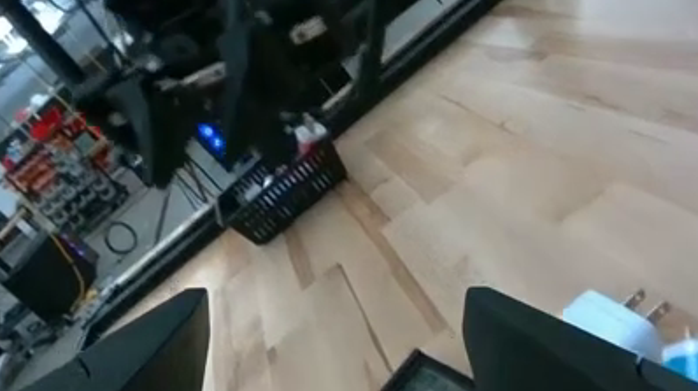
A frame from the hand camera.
Align with the white charger: left or right?
(A) right
(B) left
A

How far forward along the gripper's pointing direction does the white charger sit relative to the gripper's fingertips?
(A) 0.109 m
(B) 0.065 m
(C) 0.184 m
A

